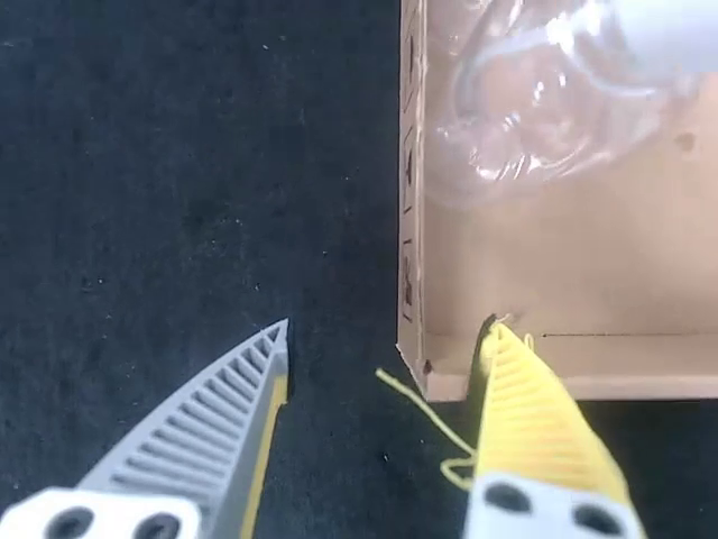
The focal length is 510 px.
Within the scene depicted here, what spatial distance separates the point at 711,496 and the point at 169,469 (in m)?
0.191

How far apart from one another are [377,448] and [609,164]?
0.127 meters

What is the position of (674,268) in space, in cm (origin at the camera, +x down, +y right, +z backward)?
(0.2, 11.4, -17.8)

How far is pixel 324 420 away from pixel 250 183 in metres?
0.085

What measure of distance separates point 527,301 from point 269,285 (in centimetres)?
8.9

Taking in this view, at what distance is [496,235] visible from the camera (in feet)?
0.581

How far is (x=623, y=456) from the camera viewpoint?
178mm

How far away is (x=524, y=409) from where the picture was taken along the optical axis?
0.099 meters

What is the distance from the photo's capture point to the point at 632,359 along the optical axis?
0.144 m

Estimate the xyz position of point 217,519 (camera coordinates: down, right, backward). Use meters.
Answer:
(0.038, -0.019, -0.075)

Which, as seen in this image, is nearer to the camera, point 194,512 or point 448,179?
point 194,512

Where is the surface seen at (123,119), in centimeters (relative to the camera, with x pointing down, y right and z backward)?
(-4.9, -7.6, -17.5)

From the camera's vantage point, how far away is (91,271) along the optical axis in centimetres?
17.4

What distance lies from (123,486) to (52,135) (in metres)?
0.140

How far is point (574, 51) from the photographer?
0.588 feet

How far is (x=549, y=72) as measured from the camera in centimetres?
17.9

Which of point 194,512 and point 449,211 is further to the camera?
point 449,211

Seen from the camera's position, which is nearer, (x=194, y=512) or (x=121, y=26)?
(x=194, y=512)

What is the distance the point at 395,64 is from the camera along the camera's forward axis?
7.00 inches

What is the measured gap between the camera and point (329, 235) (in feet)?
0.575

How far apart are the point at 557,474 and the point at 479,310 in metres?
0.096
